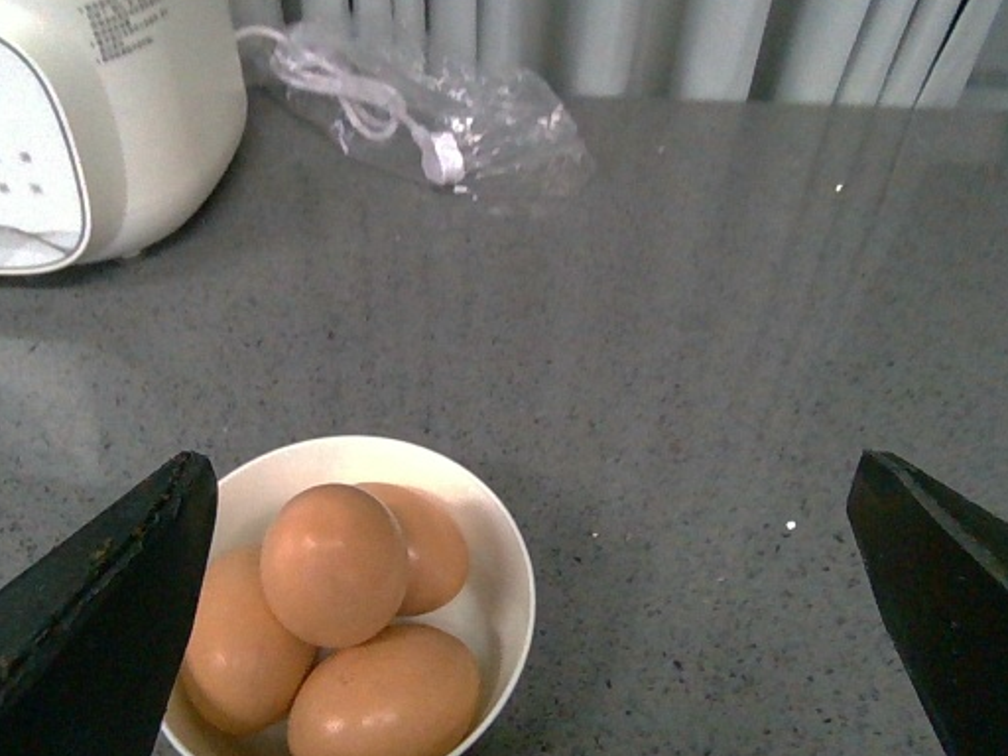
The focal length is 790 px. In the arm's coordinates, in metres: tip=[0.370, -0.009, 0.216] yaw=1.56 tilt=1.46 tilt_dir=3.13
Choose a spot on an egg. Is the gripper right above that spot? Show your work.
Egg: at (335, 564)
Where the gripper would land: below the picture
Error right in the picture ≈ -0.041 m
Error up in the picture ≈ 0.057 m
Picture right, in the arm's axes = (cos(yaw), sin(yaw)) = (cos(1.56), sin(1.56)) = (0.011, 1.000)
Picture up, in the arm's axes = (-sin(yaw), cos(yaw)) = (-1.000, 0.011)
Move = error right · picture right + error up · picture up = -0.041 · (0.011, 1.000) + 0.057 · (-1.000, 0.011) = (-0.057, -0.040) m
Target = tip + move = (0.370, -0.009) + (-0.057, -0.040) = (0.313, -0.049) m
Length of the move = √((-0.057)² + (-0.040)²) = 0.070 m
Lined up (within 0.02 m)? 0.070 ≥ 0.02, so no
